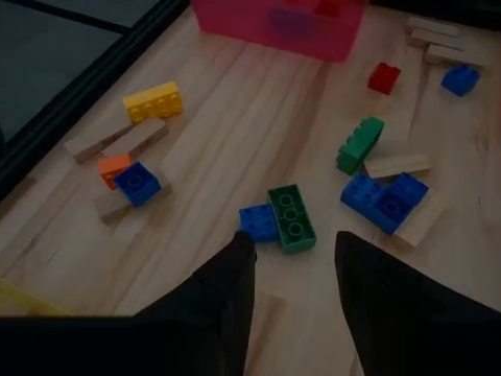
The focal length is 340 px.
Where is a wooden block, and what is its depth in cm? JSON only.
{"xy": [388, 166], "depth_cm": 36.6}
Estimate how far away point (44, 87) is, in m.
1.683
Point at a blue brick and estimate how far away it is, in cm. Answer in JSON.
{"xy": [136, 182], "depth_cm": 33.1}
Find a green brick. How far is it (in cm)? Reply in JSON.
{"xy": [296, 233], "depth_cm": 32.3}
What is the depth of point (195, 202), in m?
0.359
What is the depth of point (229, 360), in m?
0.067
